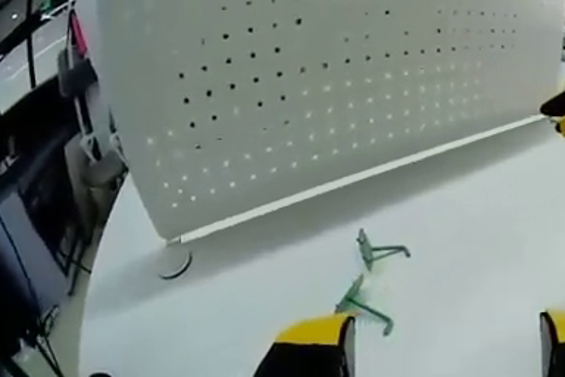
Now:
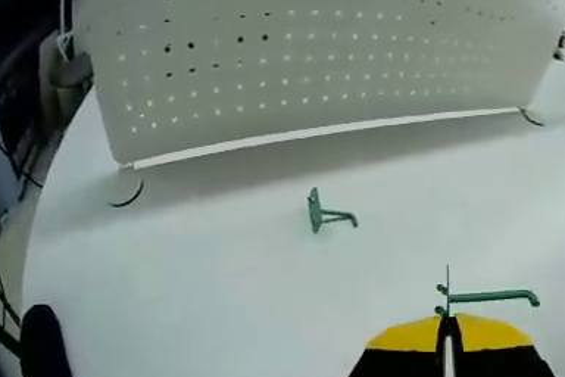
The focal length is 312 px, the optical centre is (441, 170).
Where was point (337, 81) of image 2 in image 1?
[362, 126]
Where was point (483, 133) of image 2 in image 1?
[515, 145]
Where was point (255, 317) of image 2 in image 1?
hidden
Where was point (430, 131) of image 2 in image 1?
[463, 156]
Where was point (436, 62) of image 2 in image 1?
[451, 88]
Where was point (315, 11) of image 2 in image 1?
[324, 64]
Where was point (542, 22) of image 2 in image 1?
[539, 25]
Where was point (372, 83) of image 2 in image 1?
[396, 121]
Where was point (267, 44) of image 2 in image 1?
[286, 104]
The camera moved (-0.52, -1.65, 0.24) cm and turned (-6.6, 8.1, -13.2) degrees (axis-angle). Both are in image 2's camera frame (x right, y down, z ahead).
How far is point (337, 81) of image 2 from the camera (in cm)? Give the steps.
Same point in image 1: (362, 126)
Lens distortion: too large to triangulate
Depth: about 33.9 cm
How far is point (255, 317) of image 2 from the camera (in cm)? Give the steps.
Same point in image 1: hidden, so can't triangulate
Depth: about 17.5 cm
